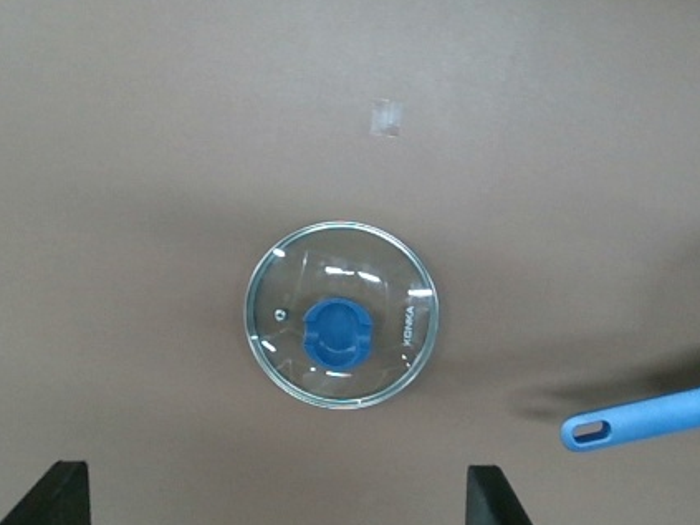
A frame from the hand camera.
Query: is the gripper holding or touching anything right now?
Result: No, the gripper jaws are open with nothing between them.
Query: How much is the distance from point (326, 439) to point (110, 156)? Give it in millimeters. No need to be exact. Number only.
Result: 320
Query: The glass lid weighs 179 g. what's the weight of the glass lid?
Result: 179 g
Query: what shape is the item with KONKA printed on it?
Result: It's round.
Query: How far is the lid at (341, 313) located from the handle at (664, 413)? Give it in millimeters. No need to be exact. Number only.
Result: 250
Query: What's the depth to the handle at (664, 413)? Give it in millimeters. No need to be exact. Number only.
Result: 485
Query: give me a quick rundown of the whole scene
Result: A clear glass lid with a blue knob sits near the middle of a plain brownish-grey surface. A blue handle with a hole in its end comes in from the right edge, and a small clear piece that looks like tape is near the top. Two dark gripper jaws show at the bottom.
